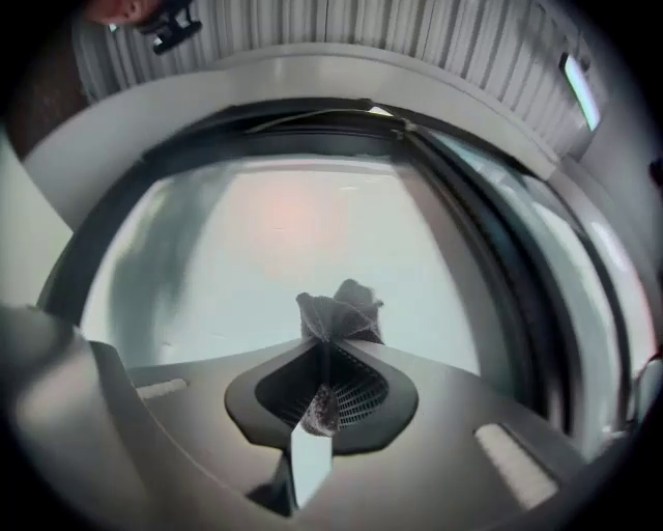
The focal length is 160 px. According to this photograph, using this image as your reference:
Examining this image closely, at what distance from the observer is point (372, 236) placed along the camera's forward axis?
0.226 m

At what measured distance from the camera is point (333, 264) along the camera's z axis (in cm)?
20.0

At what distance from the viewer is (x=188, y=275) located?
0.185 metres

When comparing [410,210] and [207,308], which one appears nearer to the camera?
[207,308]

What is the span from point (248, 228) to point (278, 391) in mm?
231

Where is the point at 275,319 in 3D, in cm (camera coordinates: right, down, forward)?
(-6.2, 6.3, 16.3)

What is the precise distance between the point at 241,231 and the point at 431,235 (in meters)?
0.304

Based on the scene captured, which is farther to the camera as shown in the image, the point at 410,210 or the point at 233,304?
the point at 410,210

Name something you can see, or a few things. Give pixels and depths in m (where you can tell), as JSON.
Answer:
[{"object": "glass", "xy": [281, 229]}, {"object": "small grey cloth", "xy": [341, 312], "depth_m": 0.110}]

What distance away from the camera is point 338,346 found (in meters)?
0.092

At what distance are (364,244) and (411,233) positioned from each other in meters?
0.085

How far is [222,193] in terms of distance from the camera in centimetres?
28.0

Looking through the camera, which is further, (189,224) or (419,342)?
(189,224)

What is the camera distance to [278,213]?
0.814 feet

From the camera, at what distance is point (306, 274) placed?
19.3 centimetres

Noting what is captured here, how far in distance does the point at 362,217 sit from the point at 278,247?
14.0 cm

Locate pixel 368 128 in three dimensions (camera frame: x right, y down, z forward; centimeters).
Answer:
(8.9, -32.6, 30.4)

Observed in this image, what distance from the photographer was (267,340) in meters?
0.151
